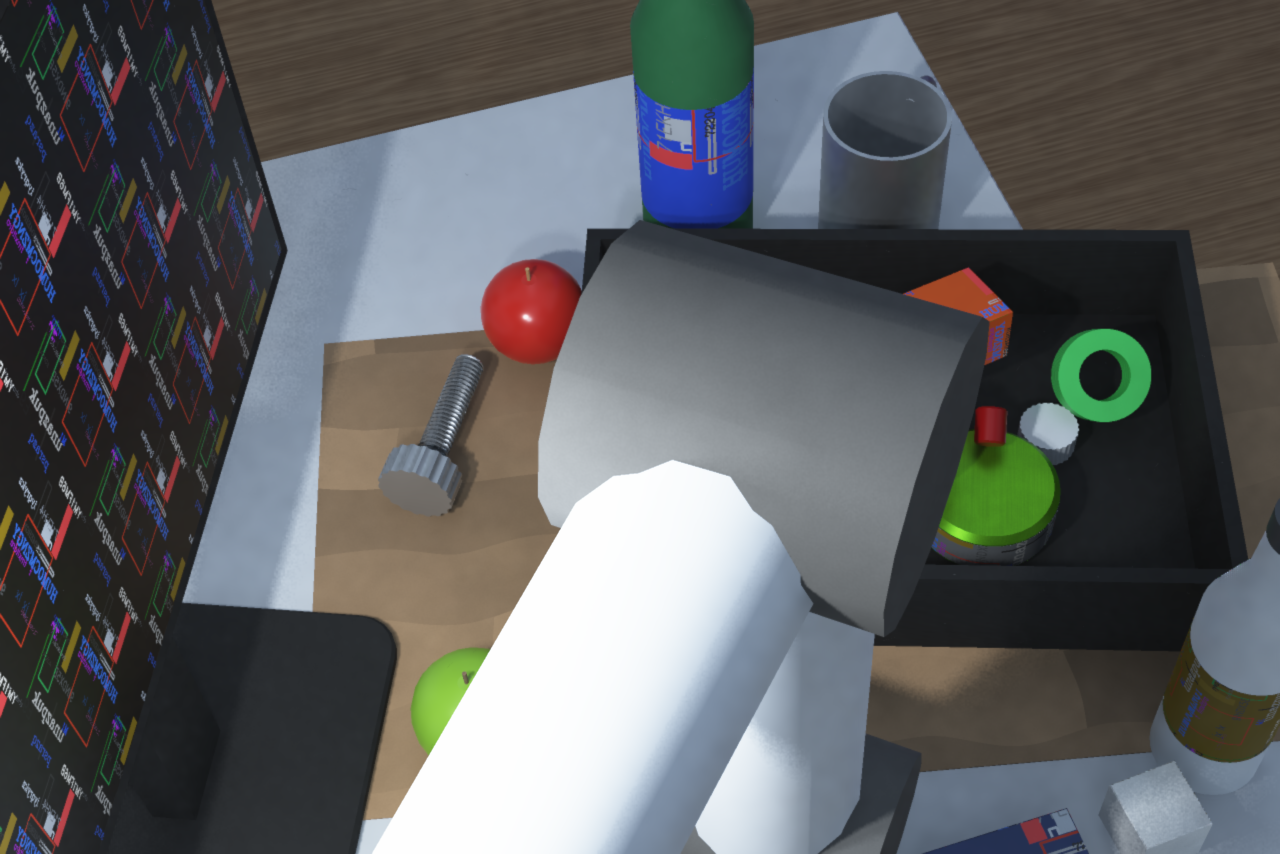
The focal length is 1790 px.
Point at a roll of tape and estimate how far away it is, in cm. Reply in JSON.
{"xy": [1128, 386], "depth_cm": 110.2}
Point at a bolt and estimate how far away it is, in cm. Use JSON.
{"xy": [429, 463], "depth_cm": 108.4}
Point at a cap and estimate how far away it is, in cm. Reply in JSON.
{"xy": [1050, 430], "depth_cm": 110.8}
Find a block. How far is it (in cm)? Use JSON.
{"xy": [1155, 813], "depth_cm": 93.7}
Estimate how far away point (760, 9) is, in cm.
277.8
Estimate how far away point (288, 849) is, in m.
0.98
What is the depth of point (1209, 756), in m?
0.95
